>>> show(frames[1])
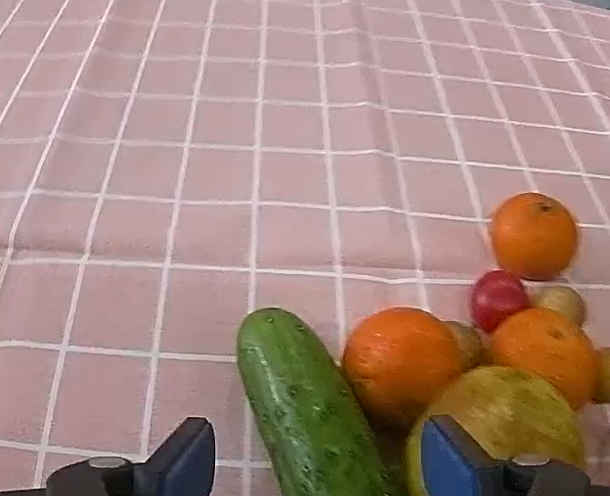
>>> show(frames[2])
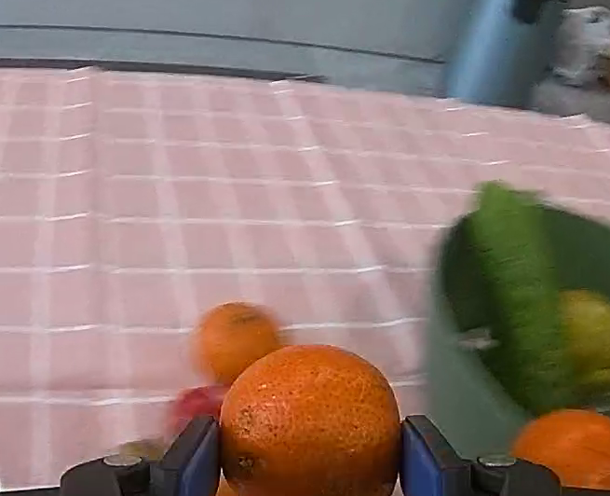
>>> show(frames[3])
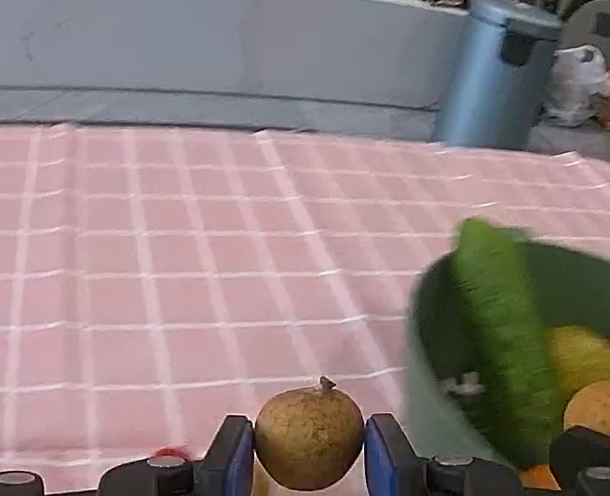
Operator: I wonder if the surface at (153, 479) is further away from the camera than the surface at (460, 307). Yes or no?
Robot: No.
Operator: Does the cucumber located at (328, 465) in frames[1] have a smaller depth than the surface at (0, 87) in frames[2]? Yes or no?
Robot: Yes.
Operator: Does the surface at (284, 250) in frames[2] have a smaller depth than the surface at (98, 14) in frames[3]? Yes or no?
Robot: Yes.
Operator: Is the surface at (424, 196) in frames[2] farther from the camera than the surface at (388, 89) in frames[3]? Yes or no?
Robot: No.
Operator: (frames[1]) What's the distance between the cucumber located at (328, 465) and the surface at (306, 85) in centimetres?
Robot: 26.8 cm.
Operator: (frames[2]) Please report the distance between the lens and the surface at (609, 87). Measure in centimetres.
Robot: 214.5 cm.
